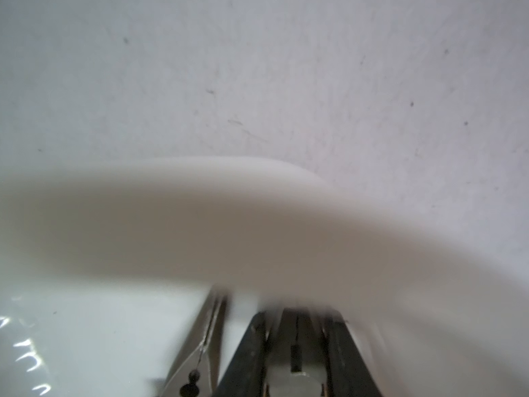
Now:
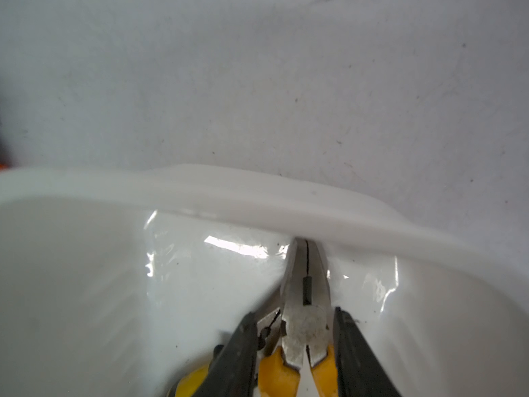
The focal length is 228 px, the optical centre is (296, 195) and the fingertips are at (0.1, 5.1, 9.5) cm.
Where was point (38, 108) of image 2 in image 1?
out of view
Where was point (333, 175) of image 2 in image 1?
[219, 143]
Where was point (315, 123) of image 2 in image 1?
[165, 67]
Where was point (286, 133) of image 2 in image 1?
[129, 92]
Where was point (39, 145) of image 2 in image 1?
out of view
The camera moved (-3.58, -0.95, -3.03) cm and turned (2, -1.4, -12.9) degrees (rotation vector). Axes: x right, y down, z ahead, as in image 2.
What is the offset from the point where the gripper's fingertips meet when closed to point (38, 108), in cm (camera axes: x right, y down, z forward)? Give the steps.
Match in image 1: out of view, so can't triangulate
Depth ≈ 9.9 cm
Right of the camera ≈ -11.2 cm
Down from the camera ≈ -3.5 cm
From the fingertips = (right, down, depth) - fingertips = (-11.2, -3.5, 9.9) - (0.1, 5.1, 9.5) = (-11.3, -8.6, 0.4) cm
Between the fingers? no
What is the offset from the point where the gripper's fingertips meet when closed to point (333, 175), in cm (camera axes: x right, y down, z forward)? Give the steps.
Match in image 1: (219, 143)
Lens distortion: small
With the camera's turn undone = (219, 143) rotated by (-2, 1.4, 12.9) degrees = (238, 137)
Shift in x = 238 - 333 = -95 px
Pixels from centre = 238 - 296 = -58 px
Depth = (focal length · move right - pixels from centre · move ahead) / shift = (228 · (-3.58) - (-58) · (-3.03)) / (-95) = (-816.24 - 175.74) / (-95) = -991.98 / (-95) = 10.4 cm
Right of the camera = (x - centre x) · depth / focal length = (333 - 296) · 10.4 / 228 = 1.7 cm
Down from the camera = (y - centre y) · depth / focal length = (175 - 195) · 10.4 / 228 = -0.9 cm
From the fingertips = (right, down, depth) - fingertips = (1.7, -0.9, 10.4) - (0.1, 5.1, 9.5) = (1.6, -6.0, 0.9) cm
Between the fingers? no
